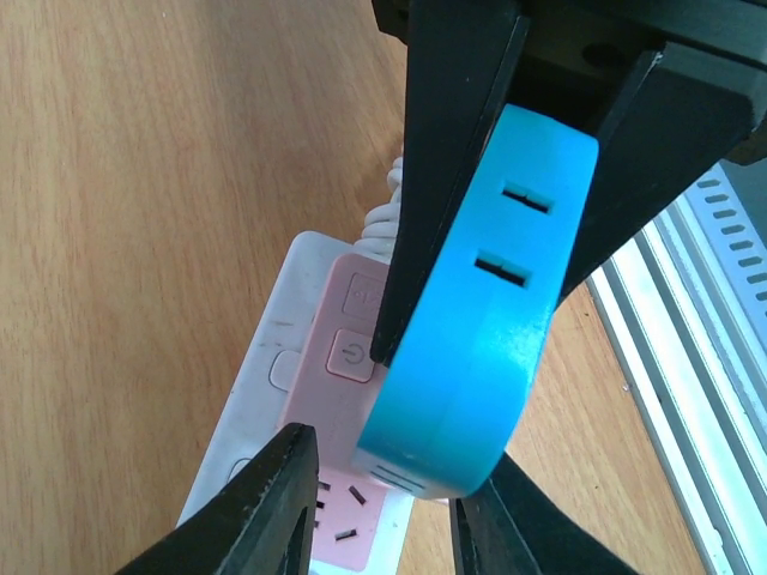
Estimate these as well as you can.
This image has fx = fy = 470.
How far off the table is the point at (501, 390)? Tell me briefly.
Measured up from the table, the point at (501, 390) is at 6.3 inches.
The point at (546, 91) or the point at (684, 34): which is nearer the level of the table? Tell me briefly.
The one that's lower is the point at (546, 91).
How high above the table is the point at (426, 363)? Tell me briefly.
Relative to the table, the height of the point at (426, 363) is 6.2 inches.
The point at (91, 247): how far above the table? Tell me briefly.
The point at (91, 247) is 0.0 inches above the table.
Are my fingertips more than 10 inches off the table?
no
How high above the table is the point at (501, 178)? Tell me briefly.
Relative to the table, the height of the point at (501, 178) is 6.2 inches.
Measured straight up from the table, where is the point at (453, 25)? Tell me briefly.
Measured up from the table, the point at (453, 25) is at 6.2 inches.
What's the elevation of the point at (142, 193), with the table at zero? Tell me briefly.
The point at (142, 193) is 0.0 inches above the table.
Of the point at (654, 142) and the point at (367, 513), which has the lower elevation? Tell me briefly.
The one that's lower is the point at (367, 513).
